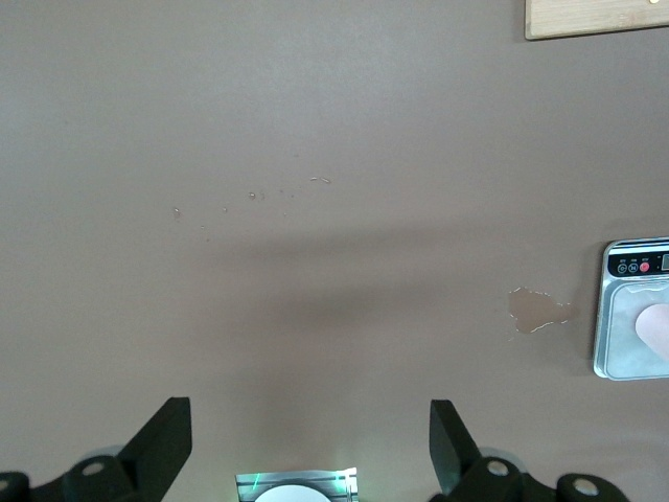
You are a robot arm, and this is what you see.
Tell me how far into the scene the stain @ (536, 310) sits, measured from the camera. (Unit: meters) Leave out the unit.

0.565

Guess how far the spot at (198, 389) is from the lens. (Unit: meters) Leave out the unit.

0.600

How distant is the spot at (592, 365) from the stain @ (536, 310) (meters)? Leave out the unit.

0.128

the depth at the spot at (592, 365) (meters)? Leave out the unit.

0.588

